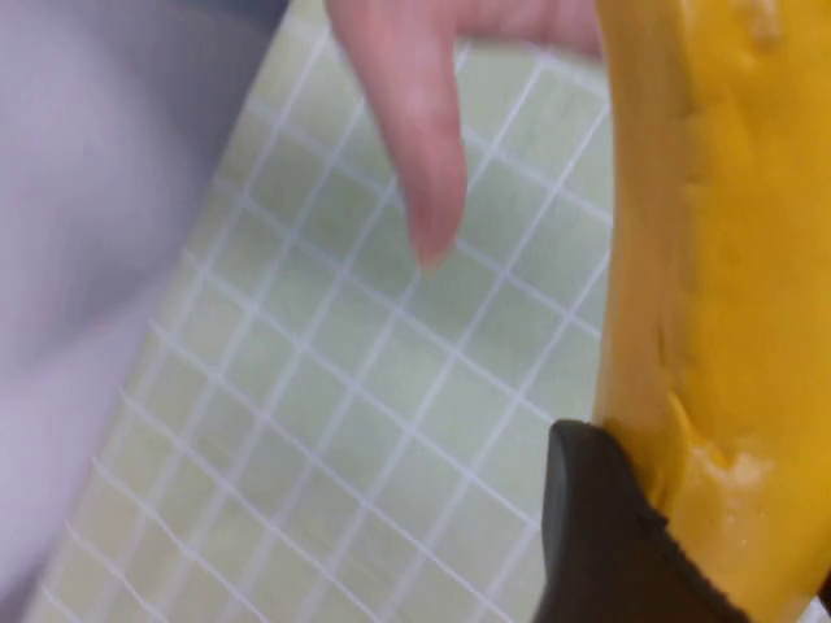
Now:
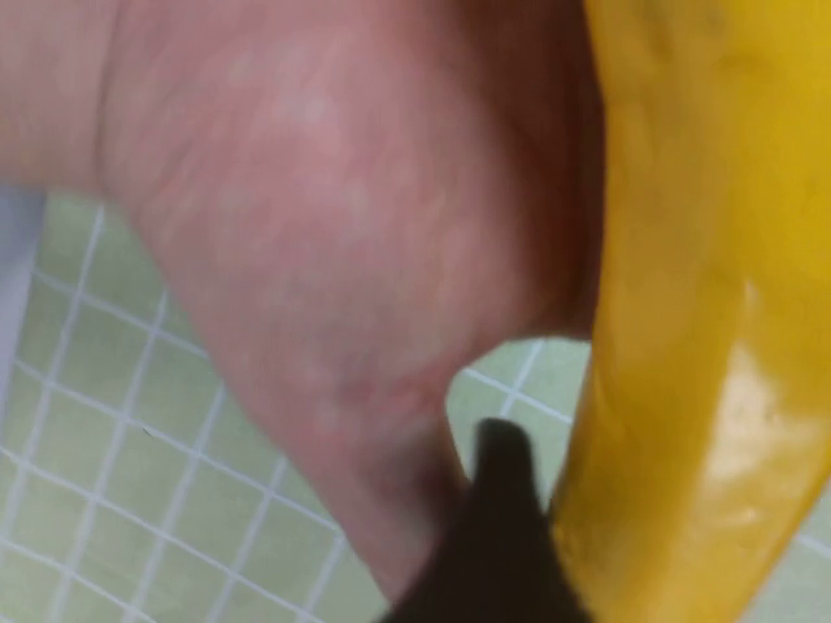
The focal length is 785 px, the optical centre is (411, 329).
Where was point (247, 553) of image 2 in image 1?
[325, 438]
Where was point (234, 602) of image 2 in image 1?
[304, 481]
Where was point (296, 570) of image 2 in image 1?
[362, 459]
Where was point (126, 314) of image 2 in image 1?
[279, 225]
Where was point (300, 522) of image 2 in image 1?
[374, 416]
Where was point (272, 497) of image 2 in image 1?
[356, 391]
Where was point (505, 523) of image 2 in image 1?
on the gripper
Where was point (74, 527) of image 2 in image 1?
[192, 398]
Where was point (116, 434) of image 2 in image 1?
[246, 322]
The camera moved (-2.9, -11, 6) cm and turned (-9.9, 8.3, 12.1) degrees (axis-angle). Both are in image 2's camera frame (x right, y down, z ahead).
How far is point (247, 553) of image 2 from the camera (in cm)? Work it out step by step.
Match in image 1: (325, 438)
Lens distortion: small
Corrected for the turn = (325, 438) rotated by (9.9, -8.3, -12.1) degrees = (220, 331)
Shift in y = 331 − 553 = -222 px
Pixels from centre = 331 − 329 = 2 px
Depth = (focal length × move down − pixels from centre × move ahead) / shift = (785 × (-11) − 2 × 6) / (-222) = (-8635 − 12) / (-222) = -8647 / (-222) = 39.0 cm
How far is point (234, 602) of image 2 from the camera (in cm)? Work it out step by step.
Match in image 1: (304, 481)
Lens distortion: small
Corrected for the turn = (304, 481) rotated by (9.9, -8.3, -12.1) degrees = (210, 378)
Shift in y = 378 − 602 = -224 px
Pixels from centre = 378 − 329 = 49 px
Depth = (focal length × move down − pixels from centre × move ahead) / shift = (785 × (-11) − 49 × 6) / (-224) = (-8635 − 294) / (-224) = -8929 / (-224) = 39.9 cm
